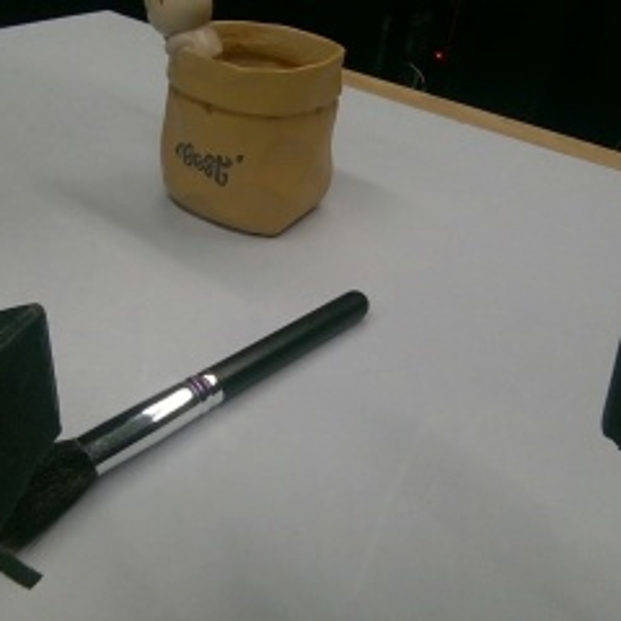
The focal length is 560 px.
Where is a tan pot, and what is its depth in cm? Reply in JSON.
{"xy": [252, 99], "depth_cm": 22.5}
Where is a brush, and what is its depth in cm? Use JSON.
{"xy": [81, 459], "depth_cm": 15.2}
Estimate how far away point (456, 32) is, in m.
1.740
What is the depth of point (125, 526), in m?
0.151
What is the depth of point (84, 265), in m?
0.241
